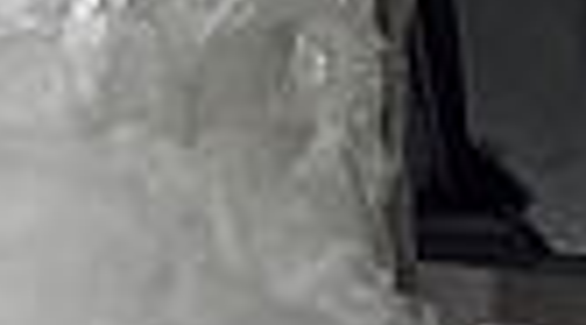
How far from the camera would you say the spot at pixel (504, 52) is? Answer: 58.7 cm
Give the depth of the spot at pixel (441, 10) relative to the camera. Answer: 58.2 cm
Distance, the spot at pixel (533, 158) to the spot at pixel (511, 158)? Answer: 2.3 cm
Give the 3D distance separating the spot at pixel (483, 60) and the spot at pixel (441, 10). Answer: 5.5 cm
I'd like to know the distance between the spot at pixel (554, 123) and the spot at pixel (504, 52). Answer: 7.6 cm
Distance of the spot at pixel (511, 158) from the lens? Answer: 57.6 cm
